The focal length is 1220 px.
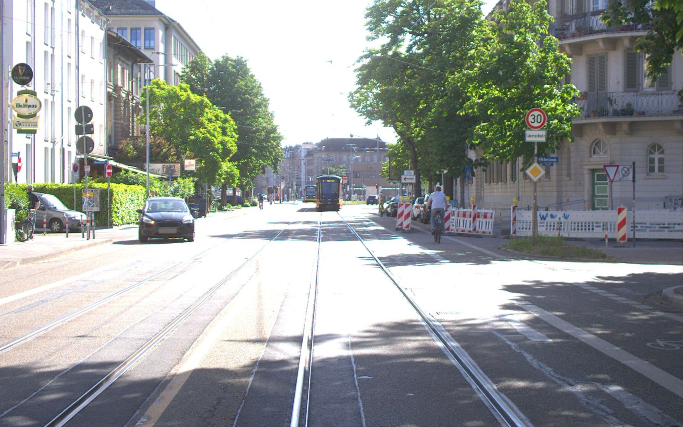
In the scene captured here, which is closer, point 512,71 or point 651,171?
point 512,71

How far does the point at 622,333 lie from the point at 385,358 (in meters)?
3.63

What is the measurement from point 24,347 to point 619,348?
6008 mm

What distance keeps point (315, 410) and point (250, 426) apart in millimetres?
750

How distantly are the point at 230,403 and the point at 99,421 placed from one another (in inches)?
42.1

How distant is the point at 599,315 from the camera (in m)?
16.0

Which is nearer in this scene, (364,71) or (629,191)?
(629,191)

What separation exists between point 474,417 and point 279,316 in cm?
697

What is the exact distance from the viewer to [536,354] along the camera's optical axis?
11722mm

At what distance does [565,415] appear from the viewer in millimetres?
8642

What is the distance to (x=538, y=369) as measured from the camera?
424 inches

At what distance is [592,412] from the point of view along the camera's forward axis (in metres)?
8.79

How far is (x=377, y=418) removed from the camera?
8.43 meters

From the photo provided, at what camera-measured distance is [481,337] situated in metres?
13.2

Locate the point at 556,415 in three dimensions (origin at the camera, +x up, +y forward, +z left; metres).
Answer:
(-1.45, 8.66, -1.54)

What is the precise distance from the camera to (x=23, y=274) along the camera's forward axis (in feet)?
79.8

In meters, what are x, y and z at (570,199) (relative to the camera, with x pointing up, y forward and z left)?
(0.42, 53.56, -10.16)

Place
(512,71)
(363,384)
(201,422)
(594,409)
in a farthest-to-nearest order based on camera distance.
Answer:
(512,71) → (363,384) → (594,409) → (201,422)

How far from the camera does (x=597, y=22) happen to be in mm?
50019

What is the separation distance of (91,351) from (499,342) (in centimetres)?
421

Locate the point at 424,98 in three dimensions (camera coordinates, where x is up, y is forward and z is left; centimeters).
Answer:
(518, 5736, -400)

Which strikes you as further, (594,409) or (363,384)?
(363,384)

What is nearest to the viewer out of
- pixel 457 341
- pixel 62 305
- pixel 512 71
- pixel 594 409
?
pixel 594 409
